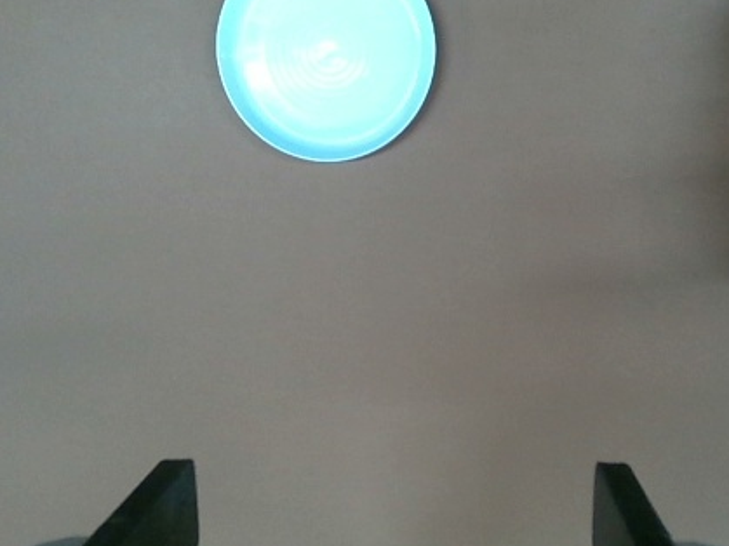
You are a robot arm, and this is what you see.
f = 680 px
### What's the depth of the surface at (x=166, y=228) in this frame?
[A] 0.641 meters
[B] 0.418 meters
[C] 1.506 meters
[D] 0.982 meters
A

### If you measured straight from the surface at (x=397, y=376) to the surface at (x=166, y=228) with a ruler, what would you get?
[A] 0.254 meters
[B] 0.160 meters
A

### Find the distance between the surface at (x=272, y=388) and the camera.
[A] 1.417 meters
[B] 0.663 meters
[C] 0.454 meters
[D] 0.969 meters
B

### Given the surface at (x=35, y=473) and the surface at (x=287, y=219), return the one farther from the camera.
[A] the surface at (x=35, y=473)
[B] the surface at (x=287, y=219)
A

